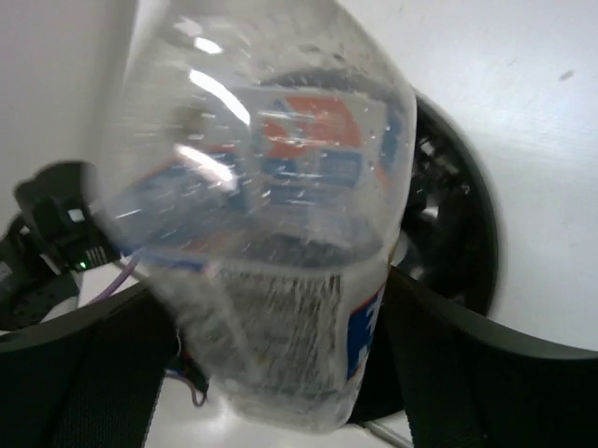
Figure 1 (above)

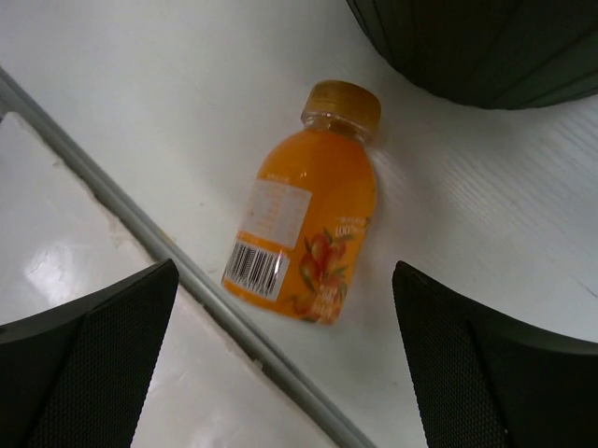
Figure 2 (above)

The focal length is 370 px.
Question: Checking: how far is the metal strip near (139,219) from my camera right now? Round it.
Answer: 0.27 meters

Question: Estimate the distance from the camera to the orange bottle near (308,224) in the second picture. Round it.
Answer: 0.16 meters

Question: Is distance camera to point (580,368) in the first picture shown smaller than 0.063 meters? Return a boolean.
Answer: true

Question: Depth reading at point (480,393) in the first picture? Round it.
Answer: 0.07 meters

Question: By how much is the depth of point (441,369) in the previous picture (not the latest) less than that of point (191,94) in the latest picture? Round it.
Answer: 0.15 meters

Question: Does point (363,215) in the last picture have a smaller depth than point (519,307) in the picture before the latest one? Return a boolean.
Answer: true

